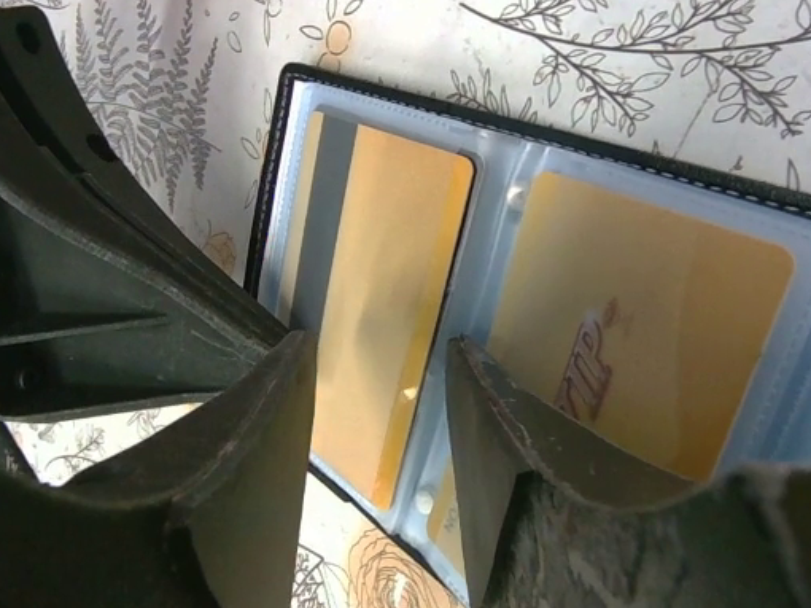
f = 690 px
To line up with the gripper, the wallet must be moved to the left in this image.
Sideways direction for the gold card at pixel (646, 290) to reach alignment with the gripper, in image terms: left.
